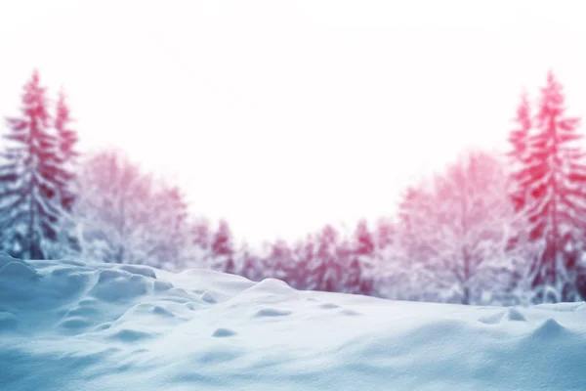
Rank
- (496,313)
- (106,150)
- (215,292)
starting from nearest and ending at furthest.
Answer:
(496,313)
(215,292)
(106,150)

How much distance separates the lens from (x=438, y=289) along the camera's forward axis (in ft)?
57.4

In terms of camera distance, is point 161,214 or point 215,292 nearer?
point 215,292

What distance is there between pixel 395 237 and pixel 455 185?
310 centimetres

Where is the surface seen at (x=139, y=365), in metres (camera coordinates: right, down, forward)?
(-0.95, 1.04, 3.00)

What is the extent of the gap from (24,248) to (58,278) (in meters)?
14.8

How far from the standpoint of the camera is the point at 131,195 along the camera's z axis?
1964cm

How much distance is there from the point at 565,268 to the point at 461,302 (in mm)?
3433

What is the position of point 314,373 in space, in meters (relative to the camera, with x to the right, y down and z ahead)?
(0.12, 0.99, 2.70)

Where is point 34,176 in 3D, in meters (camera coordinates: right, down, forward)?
(-9.50, -0.70, 17.91)

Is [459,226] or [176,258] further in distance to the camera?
[176,258]

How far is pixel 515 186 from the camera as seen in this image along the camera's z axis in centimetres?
1714

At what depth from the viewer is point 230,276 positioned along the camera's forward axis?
5.95 metres

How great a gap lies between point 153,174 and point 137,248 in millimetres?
3207

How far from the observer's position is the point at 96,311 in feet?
13.6

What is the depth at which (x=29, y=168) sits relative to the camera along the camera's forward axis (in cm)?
1794

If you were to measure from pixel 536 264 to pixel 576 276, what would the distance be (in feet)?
3.85

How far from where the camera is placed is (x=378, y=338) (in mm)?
3006

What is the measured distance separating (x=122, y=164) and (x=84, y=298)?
16540mm

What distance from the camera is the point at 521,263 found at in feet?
55.0

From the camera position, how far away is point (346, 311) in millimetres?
3984

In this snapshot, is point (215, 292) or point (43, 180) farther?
point (43, 180)

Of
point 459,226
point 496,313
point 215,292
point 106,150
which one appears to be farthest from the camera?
point 106,150
